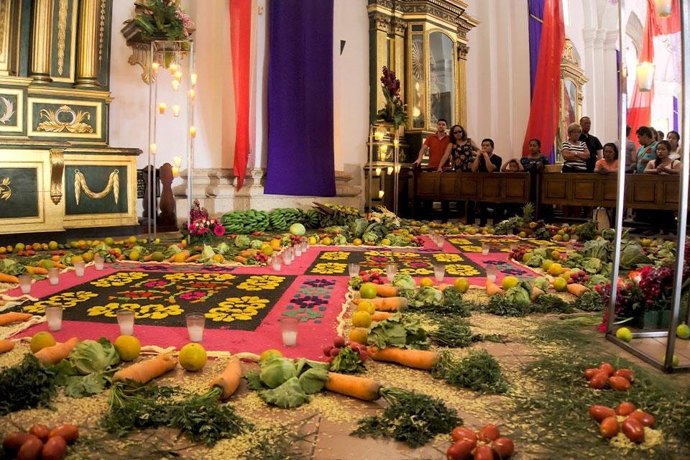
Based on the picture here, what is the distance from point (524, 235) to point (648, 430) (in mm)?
6031

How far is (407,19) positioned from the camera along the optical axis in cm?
1208

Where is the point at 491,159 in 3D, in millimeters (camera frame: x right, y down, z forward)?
(2614, -1265, 10492)

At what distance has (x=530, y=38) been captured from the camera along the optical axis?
47.6 ft

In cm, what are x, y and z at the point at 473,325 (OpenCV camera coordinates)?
(70, 52, 321)

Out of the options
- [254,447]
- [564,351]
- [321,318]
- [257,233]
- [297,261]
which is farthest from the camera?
[257,233]

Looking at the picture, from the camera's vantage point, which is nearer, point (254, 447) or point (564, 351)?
point (254, 447)

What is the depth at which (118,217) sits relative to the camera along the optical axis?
7160 millimetres

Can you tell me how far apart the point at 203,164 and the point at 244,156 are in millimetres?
791

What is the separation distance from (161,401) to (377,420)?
79cm

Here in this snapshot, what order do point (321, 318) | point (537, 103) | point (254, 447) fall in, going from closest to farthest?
point (254, 447)
point (321, 318)
point (537, 103)

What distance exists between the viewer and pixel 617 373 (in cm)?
228

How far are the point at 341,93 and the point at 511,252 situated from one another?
5.44m

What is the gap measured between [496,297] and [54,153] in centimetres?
514

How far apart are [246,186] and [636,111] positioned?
45.5ft

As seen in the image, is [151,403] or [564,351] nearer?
[151,403]

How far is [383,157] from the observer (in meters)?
10.5

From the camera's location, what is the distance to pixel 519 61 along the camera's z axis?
14.6 meters

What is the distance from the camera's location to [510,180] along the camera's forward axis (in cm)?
905

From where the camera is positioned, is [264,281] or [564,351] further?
[264,281]

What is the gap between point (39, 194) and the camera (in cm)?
638

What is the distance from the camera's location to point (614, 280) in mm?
2824

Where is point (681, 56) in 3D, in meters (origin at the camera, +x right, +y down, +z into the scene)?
(1.36, -0.70, 2.37)
